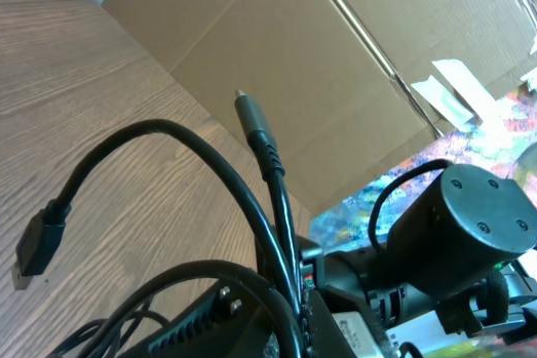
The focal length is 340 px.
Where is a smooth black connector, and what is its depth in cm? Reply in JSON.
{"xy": [38, 244], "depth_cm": 13.7}
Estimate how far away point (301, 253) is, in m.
0.171
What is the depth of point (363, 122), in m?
0.897
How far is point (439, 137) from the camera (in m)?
0.906
